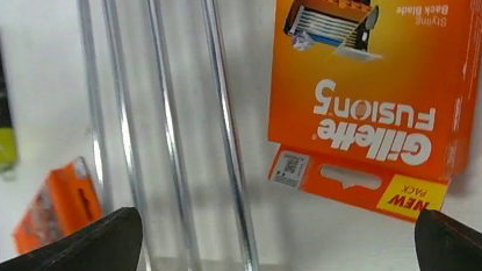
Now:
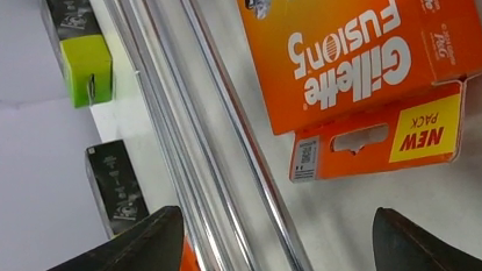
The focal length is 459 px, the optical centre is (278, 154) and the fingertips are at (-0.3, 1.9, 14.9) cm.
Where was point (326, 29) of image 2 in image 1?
[362, 95]
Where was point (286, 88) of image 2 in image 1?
[299, 114]
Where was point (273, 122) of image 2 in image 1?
[271, 130]
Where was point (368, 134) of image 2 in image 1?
[360, 178]
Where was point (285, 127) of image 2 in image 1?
[284, 140]
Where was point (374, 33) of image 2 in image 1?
[406, 122]
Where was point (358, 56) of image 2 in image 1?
[384, 129]
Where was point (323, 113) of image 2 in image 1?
[331, 150]
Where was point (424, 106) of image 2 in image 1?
[416, 180]
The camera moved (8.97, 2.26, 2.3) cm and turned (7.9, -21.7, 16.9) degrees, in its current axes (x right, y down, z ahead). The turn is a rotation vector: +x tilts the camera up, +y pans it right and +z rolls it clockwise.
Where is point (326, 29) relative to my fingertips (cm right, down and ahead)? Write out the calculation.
In image 1: (362, 95)
Lens distortion: small
With the camera's turn undone = (362, 95) rotated by (-7.9, 21.7, -16.9) degrees = (545, 102)
Disparity in x = 545 - 326 = 219 px
Pixels from centre = 545 - 278 = 267 px
Depth = (focal length · move right - pixels from centre · move ahead) / disparity = (459 · 8.97 - 267 · 2.3) / 219 = (4117.23 - 614.1) / 219 = 3503.13 / 219 = 16.0 cm
Right of the camera = (x - centre x) · depth / focal length = (326 - 278) · 16.0 / 459 = 1.7 cm
Down from the camera = (y - centre y) · depth / focal length = (29 - 154) · 16.0 / 459 = -4.4 cm
From the fingertips = (right, down, depth) - fingertips = (1.7, -4.4, 16.0) - (-0.3, 1.9, 14.9) = (2.0, -6.3, 1.1) cm
Between the fingers? no
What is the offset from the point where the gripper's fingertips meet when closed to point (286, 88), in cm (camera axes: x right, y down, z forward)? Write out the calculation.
In image 1: (299, 114)
Lens distortion: small
With the camera's turn undone = (299, 114) rotated by (-7.9, 21.7, -16.9) degrees = (478, 144)
Disparity in x = 478 - 286 = 192 px
Pixels from centre = 478 - 278 = 200 px
Depth = (focal length · move right - pixels from centre · move ahead) / disparity = (459 · 8.97 - 200 · 2.3) / 192 = (4117.23 - 460) / 192 = 3657.23 / 192 = 19.0 cm
Right of the camera = (x - centre x) · depth / focal length = (286 - 278) · 19.0 / 459 = 0.3 cm
Down from the camera = (y - centre y) · depth / focal length = (88 - 154) · 19.0 / 459 = -2.7 cm
From the fingertips = (right, down, depth) - fingertips = (0.3, -2.7, 19.0) - (-0.3, 1.9, 14.9) = (0.6, -4.6, 4.1) cm
Between the fingers? no
